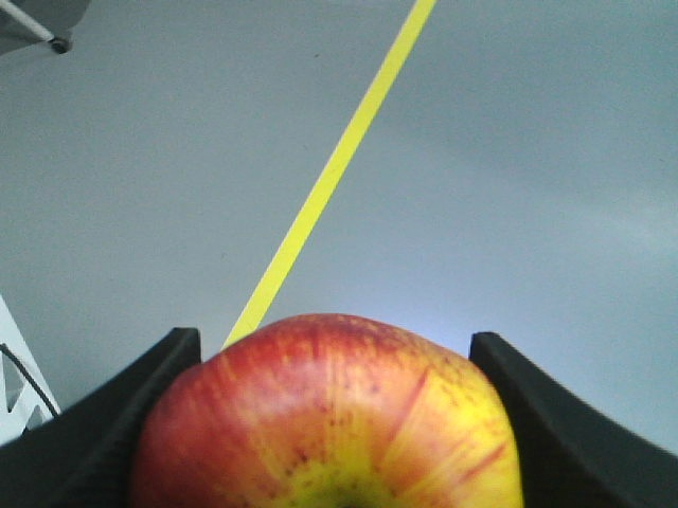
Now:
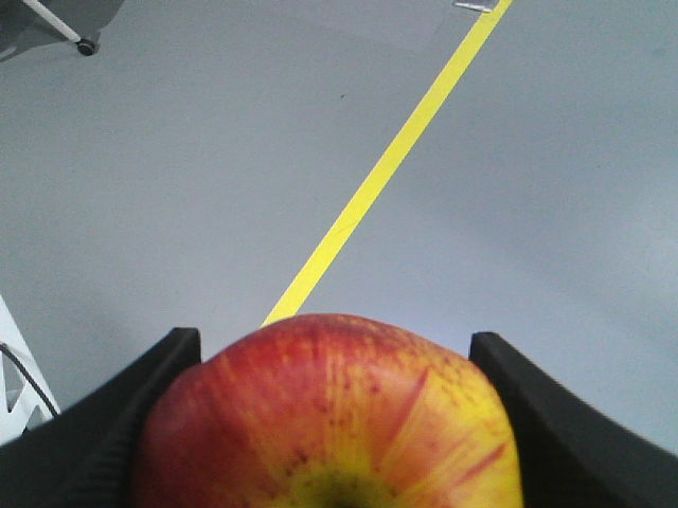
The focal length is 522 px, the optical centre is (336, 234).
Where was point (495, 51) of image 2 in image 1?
out of view
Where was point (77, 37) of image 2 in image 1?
[50, 36]
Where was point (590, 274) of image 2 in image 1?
[562, 170]
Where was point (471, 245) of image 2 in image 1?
[455, 163]
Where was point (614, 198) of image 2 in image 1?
[574, 105]
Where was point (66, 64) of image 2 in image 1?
[40, 64]
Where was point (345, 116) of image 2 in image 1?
[323, 72]
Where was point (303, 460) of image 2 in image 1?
moved
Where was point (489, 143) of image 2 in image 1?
[458, 76]
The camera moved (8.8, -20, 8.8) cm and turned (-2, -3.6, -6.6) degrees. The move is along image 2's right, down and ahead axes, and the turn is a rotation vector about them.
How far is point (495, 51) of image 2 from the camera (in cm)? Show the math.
Same point in image 1: out of view, so can't triangulate
Depth ≈ 137.0 cm
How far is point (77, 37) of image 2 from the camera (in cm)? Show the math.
Same point in image 1: (50, 36)
Lens distortion: small
Without the rotation = (50, 36) rotated by (2, 3.6, 6.6) degrees = (112, -8)
Parallax in y = -8 - 37 = -45 px
Pixels from centre = -8 - 234 = -242 px
Depth = (focal length · move down - pixels from centre · move ahead) / parallax = (522 · (-20) - (-242) · 8.8) / (-45) = (-10440 - (-2129.6)) / (-45) = -8310.4 / (-45) = 184.7 cm
